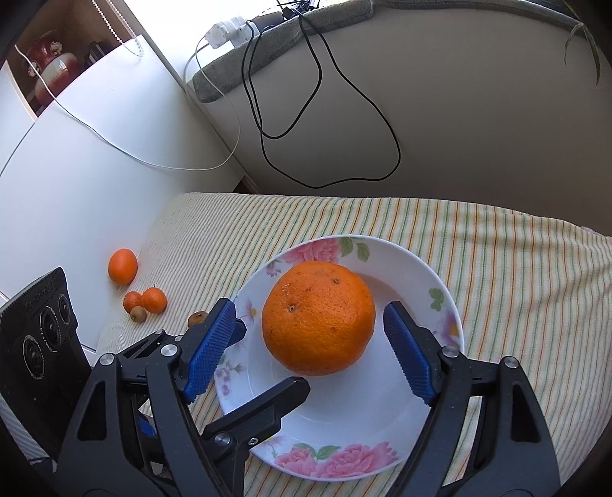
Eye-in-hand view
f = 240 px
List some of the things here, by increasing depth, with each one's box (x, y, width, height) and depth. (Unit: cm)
- large orange fruit: [262, 261, 113, 115], 11.3 cm
- white floral plate: [215, 235, 249, 246], 11.8 cm
- green plant leaf: [429, 288, 15, 15], 12.8 cm
- green plant leaf: [357, 243, 13, 19], 17.1 cm
- green plant leaf: [339, 237, 15, 20], 17.8 cm
- small orange fruit: [142, 287, 26, 26], 26.3 cm
- small brown nut: [130, 306, 17, 17], 27.2 cm
- small orange fruit: [123, 291, 20, 22], 28.6 cm
- small orange fruit: [108, 248, 30, 38], 34.5 cm

